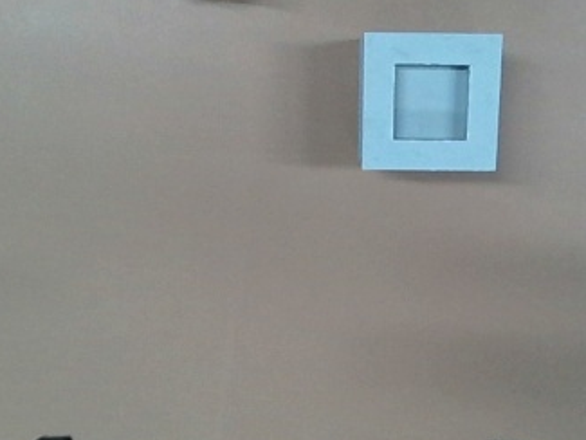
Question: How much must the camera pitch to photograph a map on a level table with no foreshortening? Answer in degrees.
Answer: Approximately 12 degrees.

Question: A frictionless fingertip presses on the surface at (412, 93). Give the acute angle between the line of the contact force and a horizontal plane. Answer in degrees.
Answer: Approximately 83 degrees.

